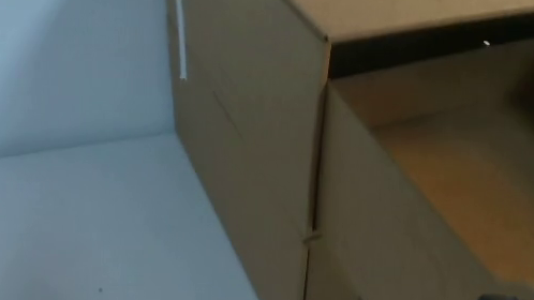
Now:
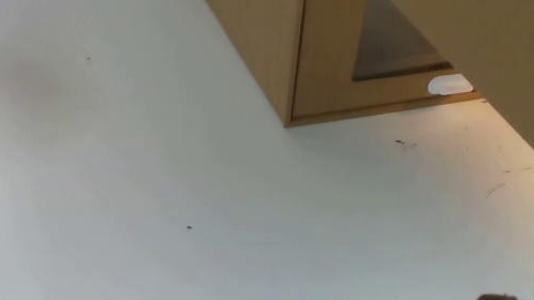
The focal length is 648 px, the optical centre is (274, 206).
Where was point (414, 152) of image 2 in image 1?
out of view
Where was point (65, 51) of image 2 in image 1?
[77, 277]
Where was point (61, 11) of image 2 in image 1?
[70, 220]
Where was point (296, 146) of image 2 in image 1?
out of view
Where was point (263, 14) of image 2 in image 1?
[265, 260]
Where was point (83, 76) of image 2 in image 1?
out of view
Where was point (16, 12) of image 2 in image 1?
[26, 225]
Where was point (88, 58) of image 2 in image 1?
[99, 284]
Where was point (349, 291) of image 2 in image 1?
out of view
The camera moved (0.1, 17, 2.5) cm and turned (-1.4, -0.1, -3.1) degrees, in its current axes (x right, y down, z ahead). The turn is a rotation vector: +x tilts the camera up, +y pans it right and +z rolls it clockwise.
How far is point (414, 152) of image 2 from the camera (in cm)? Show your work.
Match in image 1: out of view, so can't triangulate
Estimated depth ≈ 46.2 cm
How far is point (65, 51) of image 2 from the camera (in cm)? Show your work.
Match in image 1: (77, 277)
Lens distortion: small
Without the rotation = (77, 277) rotated by (1.4, 0.1, 3.1) degrees = (76, 250)
Disparity in y = 250 - 51 = 199 px
Pixels from centre = 250 - 206 = 44 px
Depth = (focal length * move down - pixels from centre * move ahead) / disparity = (648 * 17 - 44 * 2.5) / 199 = (11016 - 110) / 199 = 10906 / 199 = 54.8 cm
